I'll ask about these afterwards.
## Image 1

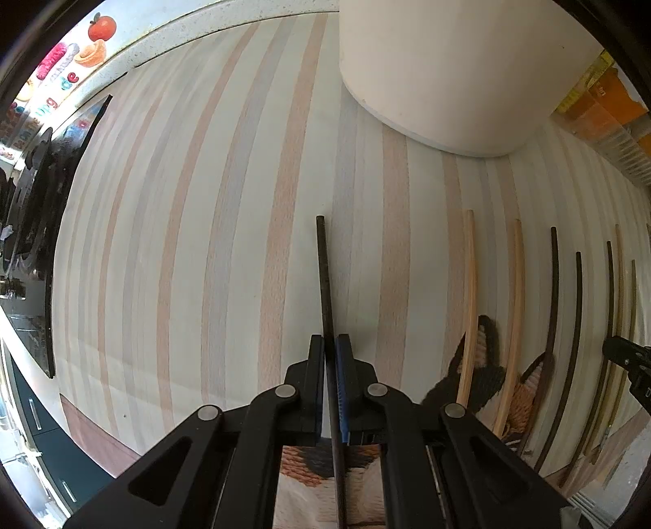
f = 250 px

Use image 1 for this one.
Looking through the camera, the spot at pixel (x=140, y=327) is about 142 millimetres away.
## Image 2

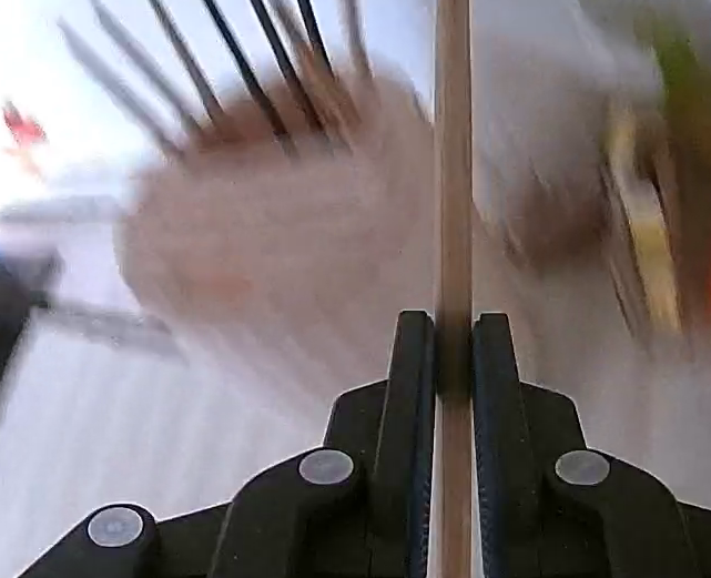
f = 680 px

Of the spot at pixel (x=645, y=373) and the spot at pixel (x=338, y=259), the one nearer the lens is the spot at pixel (x=338, y=259).
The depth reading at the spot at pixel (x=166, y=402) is 490 millimetres.
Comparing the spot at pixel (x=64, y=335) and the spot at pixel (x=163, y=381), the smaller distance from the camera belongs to the spot at pixel (x=163, y=381).
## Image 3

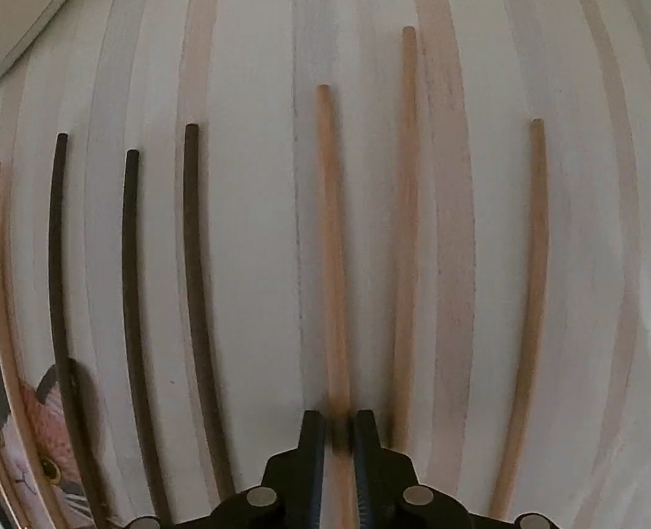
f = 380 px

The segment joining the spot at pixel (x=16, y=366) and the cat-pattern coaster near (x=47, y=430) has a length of 30 millimetres.
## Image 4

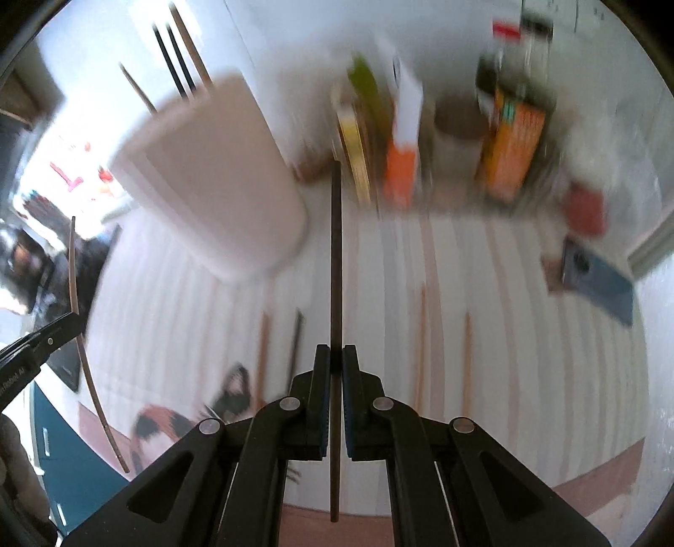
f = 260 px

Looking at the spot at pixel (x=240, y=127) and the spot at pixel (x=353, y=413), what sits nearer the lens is the spot at pixel (x=353, y=413).
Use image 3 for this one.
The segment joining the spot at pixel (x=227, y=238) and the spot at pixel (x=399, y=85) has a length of 71 millimetres.
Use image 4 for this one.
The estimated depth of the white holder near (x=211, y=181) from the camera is 172 millimetres.
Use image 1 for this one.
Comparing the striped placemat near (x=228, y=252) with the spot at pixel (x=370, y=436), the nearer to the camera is the spot at pixel (x=370, y=436).
